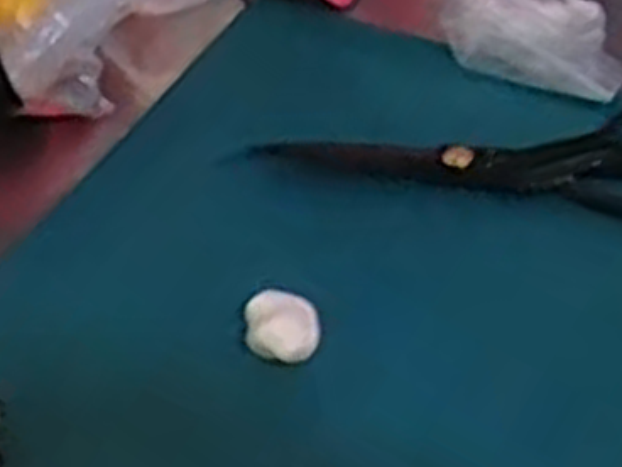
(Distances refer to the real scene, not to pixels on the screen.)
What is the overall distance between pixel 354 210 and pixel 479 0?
0.440 feet

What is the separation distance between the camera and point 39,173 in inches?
26.73

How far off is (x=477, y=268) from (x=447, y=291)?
0.018m

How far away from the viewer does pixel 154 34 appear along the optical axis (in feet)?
2.361

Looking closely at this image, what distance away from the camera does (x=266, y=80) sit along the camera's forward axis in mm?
621

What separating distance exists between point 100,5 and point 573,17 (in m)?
0.238

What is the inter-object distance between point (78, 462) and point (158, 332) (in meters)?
0.070

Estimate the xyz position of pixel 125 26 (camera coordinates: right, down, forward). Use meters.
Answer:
(-0.101, -0.113, 0.718)

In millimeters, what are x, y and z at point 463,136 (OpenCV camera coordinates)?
(71, -45, 613)

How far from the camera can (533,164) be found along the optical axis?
59.7cm

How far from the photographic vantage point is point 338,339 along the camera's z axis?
1.793ft

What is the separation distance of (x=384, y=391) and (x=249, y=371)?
0.181 feet

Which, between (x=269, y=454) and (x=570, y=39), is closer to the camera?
(x=269, y=454)

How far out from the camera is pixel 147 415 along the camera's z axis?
522 mm

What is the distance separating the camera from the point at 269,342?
53.3 cm

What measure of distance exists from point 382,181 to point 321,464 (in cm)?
14.2

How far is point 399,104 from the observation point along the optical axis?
62.9cm

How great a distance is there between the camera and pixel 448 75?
65.3 centimetres

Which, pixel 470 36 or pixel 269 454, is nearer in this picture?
pixel 269 454

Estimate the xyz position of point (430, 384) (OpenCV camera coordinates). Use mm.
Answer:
(49, 61, 543)
